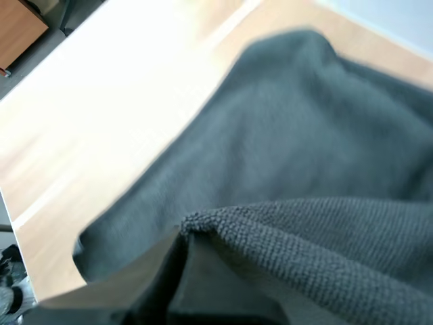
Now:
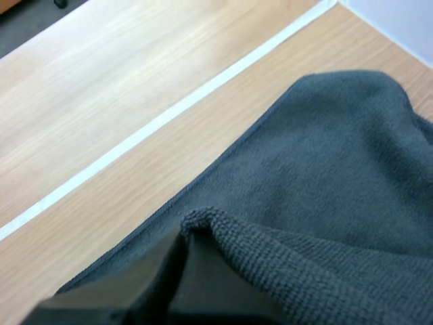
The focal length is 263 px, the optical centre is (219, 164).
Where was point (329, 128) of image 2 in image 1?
[274, 79]
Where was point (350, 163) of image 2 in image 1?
[292, 101]
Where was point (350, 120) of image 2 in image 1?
[290, 69]
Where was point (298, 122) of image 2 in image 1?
[250, 79]
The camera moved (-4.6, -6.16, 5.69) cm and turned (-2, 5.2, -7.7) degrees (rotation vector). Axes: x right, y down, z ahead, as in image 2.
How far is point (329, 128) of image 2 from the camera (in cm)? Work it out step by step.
In image 1: (274, 79)
Lens distortion: small
Corrected for the turn = (274, 79) rotated by (2, -5.2, 7.7) degrees = (261, 77)
Shift in x = 261 − 329 = -68 px
Pixels from centre = 261 − 219 = 42 px
Depth = (focal length × move right − pixels from centre × move ahead) / shift = (263 × (-4.6) − 42 × 5.69) / (-68) = (-1209.8 − 238.98) / (-68) = -1448.78 / (-68) = 21.3 cm
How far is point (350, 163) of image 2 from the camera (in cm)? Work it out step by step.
In image 1: (292, 101)
Lens distortion: small
Corrected for the turn = (292, 101) rotated by (2, -5.2, 7.7) degrees = (276, 101)
Shift in x = 276 − 350 = -74 px
Pixels from centre = 276 − 219 = 57 px
Depth = (focal length × move right − pixels from centre × move ahead) / shift = (263 × (-4.6) − 57 × 5.69) / (-74) = (-1209.8 − 324.33) / (-74) = -1534.13 / (-74) = 20.7 cm
